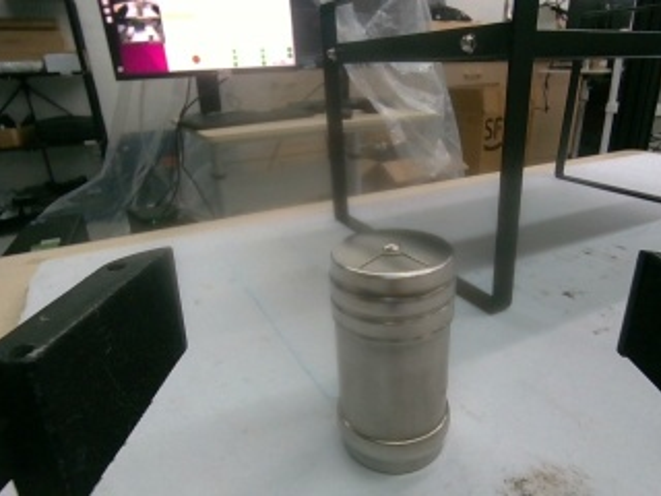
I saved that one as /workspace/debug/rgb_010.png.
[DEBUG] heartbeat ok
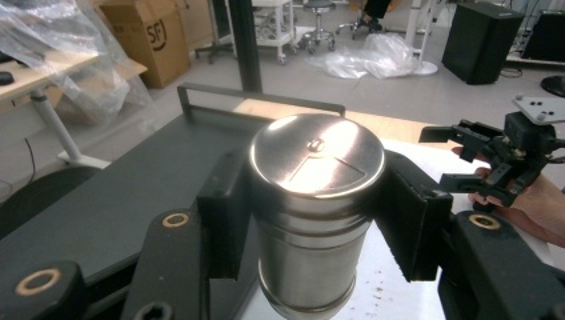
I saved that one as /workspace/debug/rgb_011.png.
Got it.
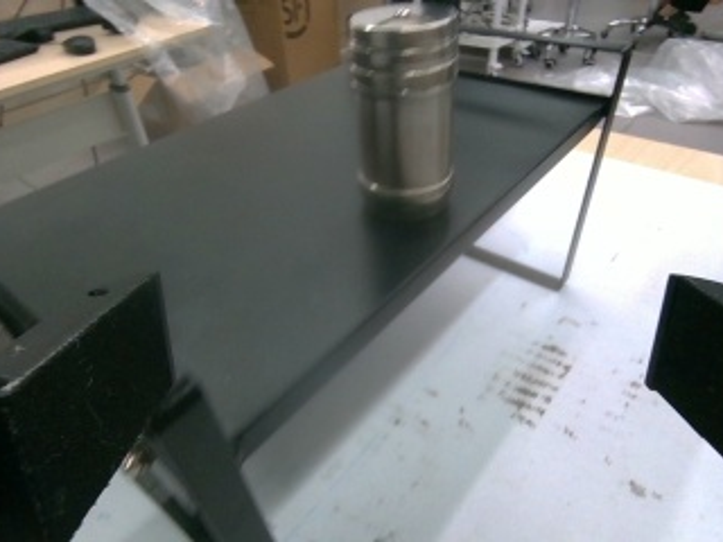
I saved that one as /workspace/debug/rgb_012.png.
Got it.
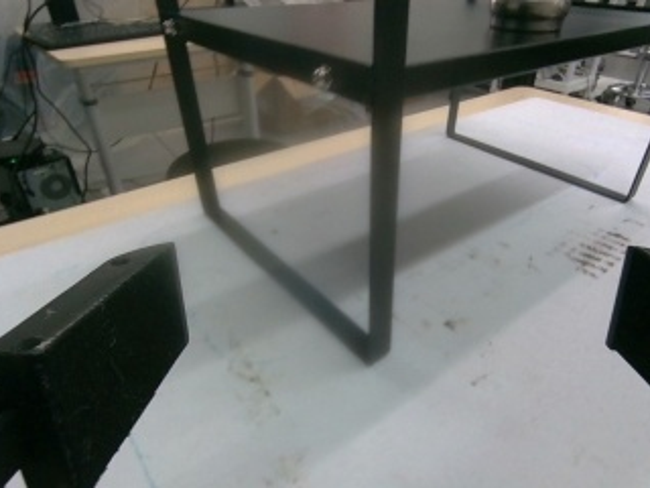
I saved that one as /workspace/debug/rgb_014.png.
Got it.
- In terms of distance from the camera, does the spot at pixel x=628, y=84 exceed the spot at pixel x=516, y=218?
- Yes.
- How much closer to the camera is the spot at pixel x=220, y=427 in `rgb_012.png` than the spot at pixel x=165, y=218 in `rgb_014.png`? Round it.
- 24 cm.
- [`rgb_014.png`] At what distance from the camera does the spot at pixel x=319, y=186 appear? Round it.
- About 41 cm.
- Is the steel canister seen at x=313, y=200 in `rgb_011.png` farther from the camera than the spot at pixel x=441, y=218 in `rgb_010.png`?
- No.
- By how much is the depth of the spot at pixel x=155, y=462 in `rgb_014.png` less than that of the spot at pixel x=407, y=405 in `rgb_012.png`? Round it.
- 12 cm.
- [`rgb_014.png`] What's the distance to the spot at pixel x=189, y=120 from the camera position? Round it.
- About 33 cm.
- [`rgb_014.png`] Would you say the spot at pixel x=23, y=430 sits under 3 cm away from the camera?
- No.
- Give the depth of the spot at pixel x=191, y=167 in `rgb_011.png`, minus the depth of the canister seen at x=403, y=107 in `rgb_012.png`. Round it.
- 10 cm.
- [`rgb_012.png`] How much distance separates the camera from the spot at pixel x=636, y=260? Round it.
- About 41 cm.
